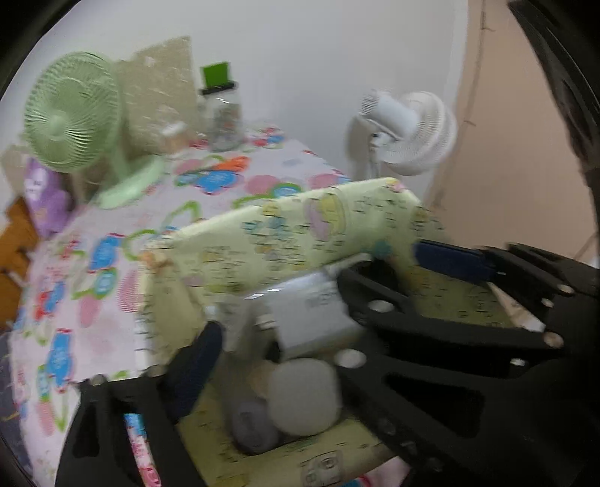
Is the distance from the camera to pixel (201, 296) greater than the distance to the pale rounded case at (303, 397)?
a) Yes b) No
a
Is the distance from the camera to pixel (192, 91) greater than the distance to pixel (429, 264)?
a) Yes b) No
a
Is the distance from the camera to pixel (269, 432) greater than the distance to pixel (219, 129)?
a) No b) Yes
a
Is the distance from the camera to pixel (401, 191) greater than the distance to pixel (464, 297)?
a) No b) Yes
b
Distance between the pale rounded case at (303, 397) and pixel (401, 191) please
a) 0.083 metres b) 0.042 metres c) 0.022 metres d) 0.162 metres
d
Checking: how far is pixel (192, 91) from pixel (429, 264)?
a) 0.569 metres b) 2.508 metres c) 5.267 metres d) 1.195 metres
a
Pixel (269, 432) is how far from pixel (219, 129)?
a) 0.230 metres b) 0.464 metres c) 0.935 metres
b
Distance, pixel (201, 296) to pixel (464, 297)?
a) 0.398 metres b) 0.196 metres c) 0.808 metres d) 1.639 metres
b
